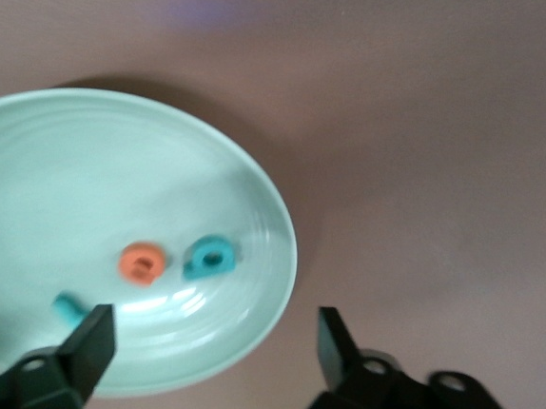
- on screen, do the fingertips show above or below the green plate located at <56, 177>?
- below
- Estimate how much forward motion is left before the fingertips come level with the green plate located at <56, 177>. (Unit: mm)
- 25 millimeters
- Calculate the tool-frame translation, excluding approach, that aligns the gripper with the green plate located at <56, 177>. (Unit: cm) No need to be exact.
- 8 centimeters to the left and 6 centimeters up
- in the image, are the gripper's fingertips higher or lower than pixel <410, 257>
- lower
